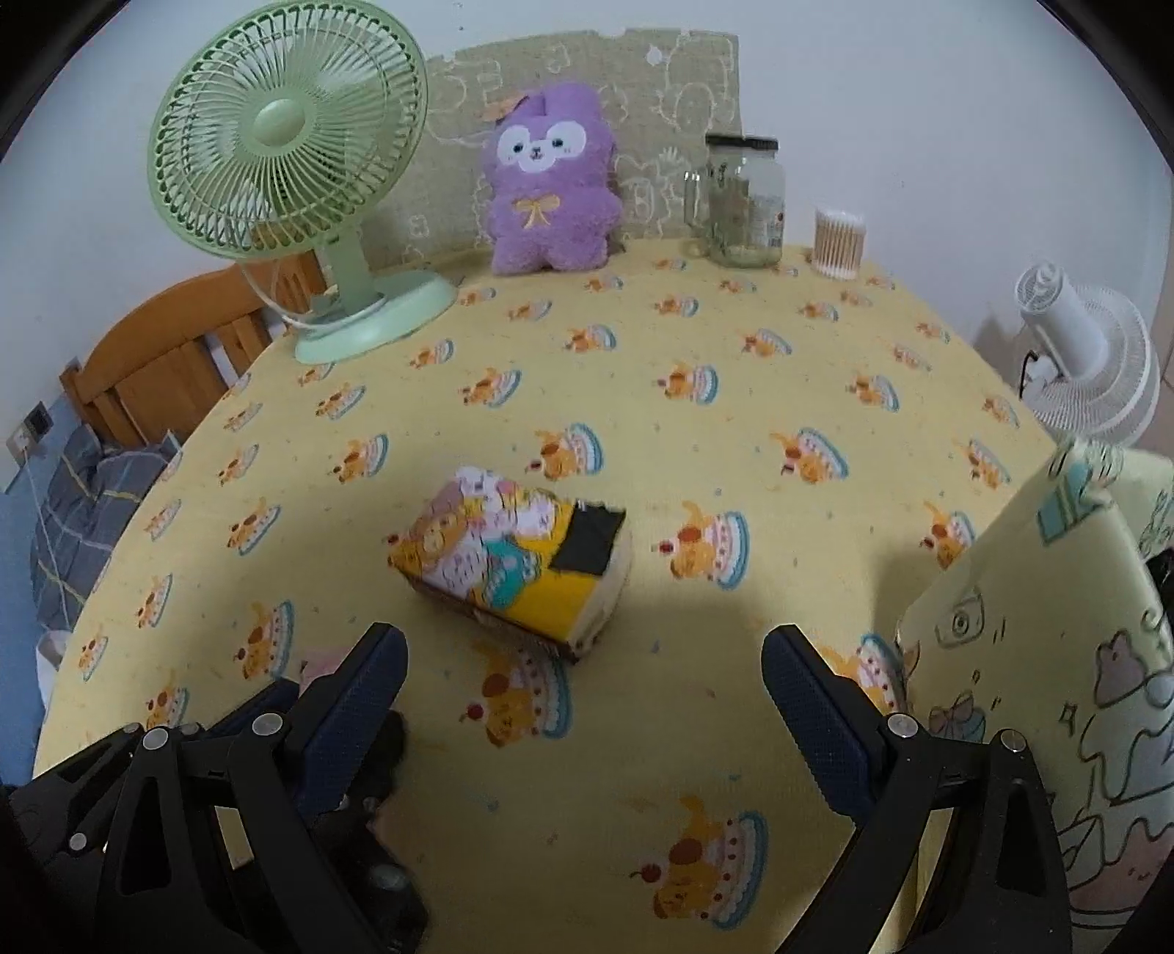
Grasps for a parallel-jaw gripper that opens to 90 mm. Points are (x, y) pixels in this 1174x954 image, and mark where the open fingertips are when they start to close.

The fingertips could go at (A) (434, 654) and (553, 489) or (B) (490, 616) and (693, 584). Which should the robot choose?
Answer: A

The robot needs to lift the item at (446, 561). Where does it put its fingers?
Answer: [[448, 660], [556, 492]]

